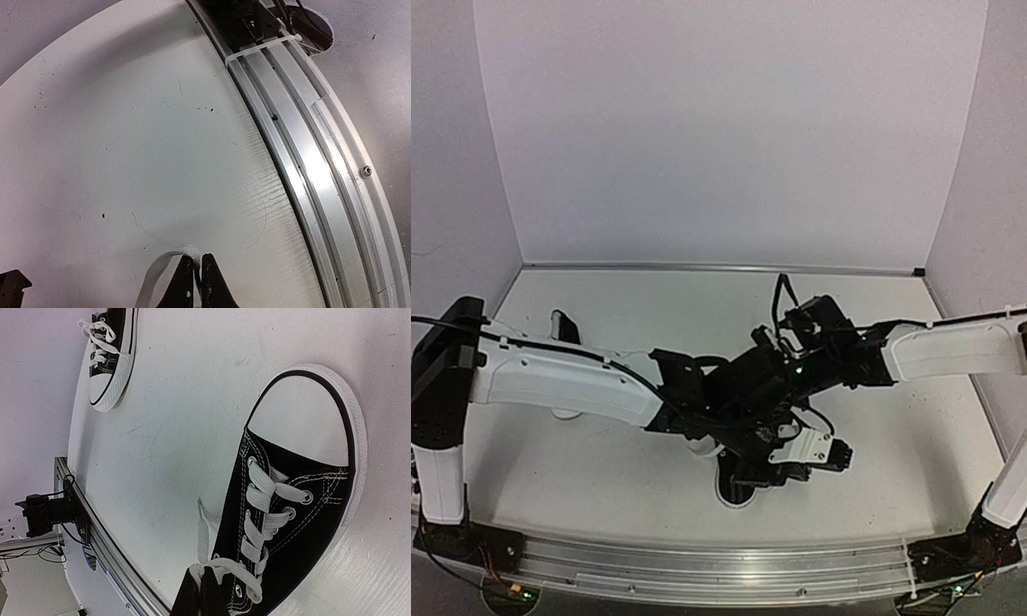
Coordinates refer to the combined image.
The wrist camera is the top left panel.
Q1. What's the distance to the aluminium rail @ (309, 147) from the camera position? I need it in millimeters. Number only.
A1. 185

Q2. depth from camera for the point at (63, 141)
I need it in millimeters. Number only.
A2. 255

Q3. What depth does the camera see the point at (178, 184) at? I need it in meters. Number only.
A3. 0.211

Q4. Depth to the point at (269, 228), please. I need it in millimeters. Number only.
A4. 183

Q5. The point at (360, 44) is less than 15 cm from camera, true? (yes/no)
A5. no

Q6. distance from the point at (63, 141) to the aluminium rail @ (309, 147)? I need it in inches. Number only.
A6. 11.5

